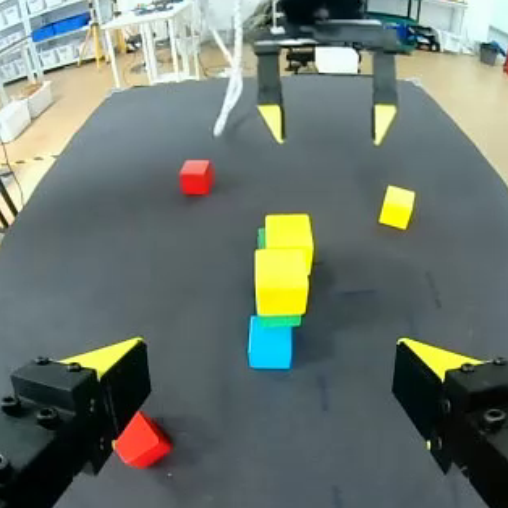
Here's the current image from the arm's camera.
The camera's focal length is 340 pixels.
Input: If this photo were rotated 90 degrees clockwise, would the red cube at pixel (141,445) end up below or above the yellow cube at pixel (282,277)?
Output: Above
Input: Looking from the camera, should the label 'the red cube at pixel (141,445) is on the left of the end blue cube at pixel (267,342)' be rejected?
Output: No
